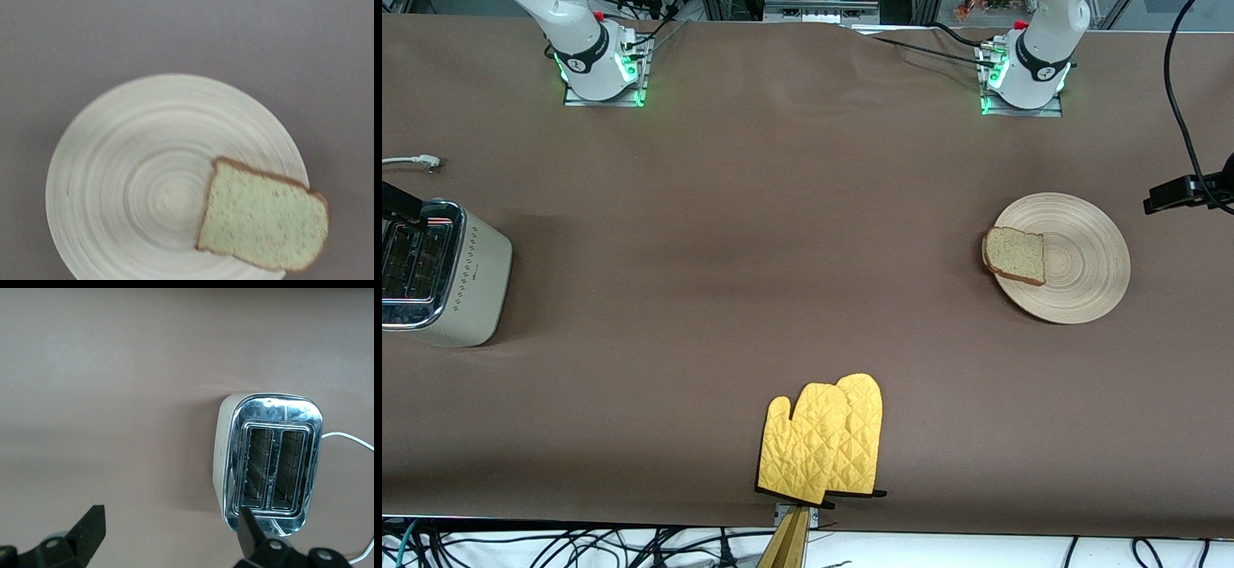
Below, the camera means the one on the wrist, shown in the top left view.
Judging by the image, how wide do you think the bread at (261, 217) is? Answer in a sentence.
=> To fit around the bread at (261, 217), the fingers should spread 14.0 centimeters.
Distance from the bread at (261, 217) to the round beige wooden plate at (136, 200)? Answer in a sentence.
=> Going straight from the round beige wooden plate at (136, 200) to the bread at (261, 217) covers 15.0 centimeters.
